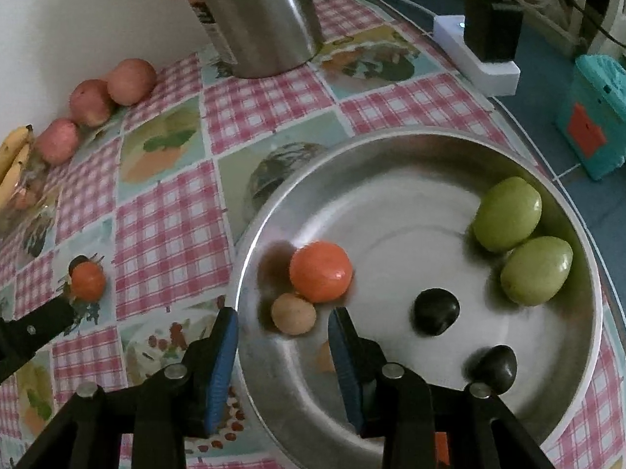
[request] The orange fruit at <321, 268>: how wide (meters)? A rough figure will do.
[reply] 0.03 m
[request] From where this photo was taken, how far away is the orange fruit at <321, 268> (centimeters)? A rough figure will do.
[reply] 16 cm
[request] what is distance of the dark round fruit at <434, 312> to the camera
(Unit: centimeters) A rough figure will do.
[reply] 14 cm
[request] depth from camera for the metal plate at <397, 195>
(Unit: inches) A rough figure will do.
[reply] 8 in
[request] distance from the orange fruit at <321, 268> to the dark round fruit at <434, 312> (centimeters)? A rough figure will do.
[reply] 7 cm
